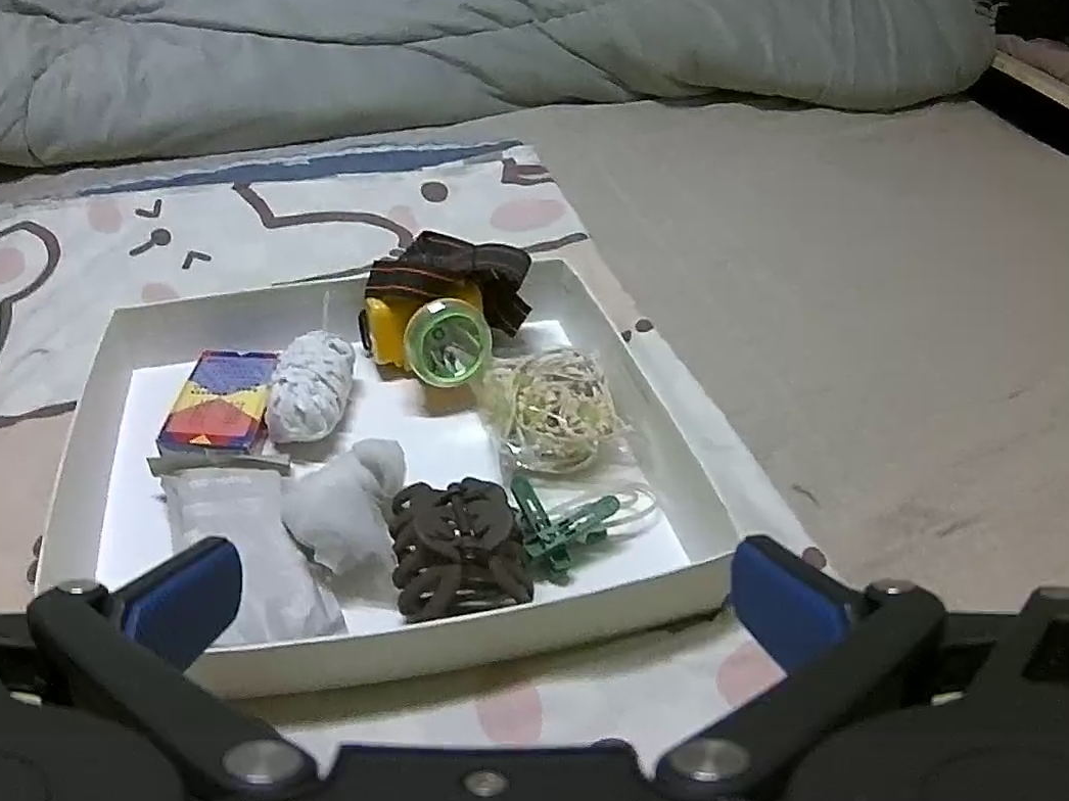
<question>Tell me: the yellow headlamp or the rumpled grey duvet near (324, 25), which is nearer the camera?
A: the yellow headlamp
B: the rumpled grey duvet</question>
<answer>A</answer>
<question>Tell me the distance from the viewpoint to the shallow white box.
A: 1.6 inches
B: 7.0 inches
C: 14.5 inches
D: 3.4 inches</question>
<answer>C</answer>
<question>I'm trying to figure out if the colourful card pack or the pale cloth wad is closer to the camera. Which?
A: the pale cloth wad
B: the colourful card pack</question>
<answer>A</answer>
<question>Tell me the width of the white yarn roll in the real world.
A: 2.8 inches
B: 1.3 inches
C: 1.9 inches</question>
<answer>C</answer>
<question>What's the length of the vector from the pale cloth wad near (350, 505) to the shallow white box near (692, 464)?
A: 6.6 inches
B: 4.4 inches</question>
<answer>A</answer>
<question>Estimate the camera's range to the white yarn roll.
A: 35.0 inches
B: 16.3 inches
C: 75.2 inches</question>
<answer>B</answer>
